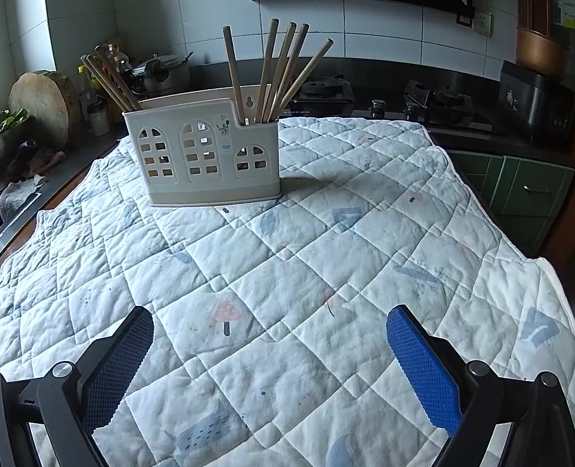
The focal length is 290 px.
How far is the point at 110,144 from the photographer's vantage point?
0.698m

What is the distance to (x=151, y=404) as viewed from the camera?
0.588 feet

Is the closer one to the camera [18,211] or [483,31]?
[18,211]

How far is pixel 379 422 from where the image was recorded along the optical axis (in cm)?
16.9

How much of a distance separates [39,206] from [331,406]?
648 mm

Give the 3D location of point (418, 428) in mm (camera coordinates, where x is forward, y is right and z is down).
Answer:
(161, 96, 140)

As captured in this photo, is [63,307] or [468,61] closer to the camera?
[63,307]

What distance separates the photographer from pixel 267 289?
0.892 feet

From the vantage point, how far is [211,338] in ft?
0.750

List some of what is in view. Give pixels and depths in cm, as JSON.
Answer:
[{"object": "chopstick holder", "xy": [202, 156], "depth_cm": 34.0}, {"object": "stove", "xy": [435, 103], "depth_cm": 79.8}]

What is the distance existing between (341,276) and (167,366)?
7.08 inches

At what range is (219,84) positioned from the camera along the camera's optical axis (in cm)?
106.9

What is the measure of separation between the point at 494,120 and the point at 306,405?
41.22 inches

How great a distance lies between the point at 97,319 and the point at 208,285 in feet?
0.401

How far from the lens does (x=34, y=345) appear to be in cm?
20.2

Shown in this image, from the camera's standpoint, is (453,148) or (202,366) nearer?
(202,366)

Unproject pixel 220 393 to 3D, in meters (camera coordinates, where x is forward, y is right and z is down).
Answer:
(0.192, -0.048, 0.120)

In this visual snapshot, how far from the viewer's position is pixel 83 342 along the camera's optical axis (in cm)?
21.7
